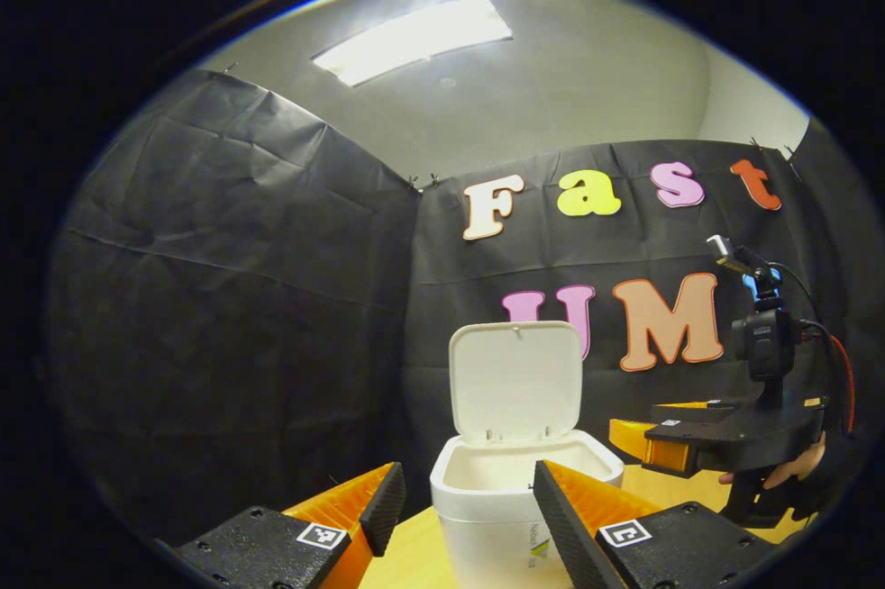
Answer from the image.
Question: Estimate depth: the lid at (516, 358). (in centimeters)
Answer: About 41.1 centimeters from the camera.

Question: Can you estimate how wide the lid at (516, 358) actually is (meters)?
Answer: My estimate is 0.201 meters.

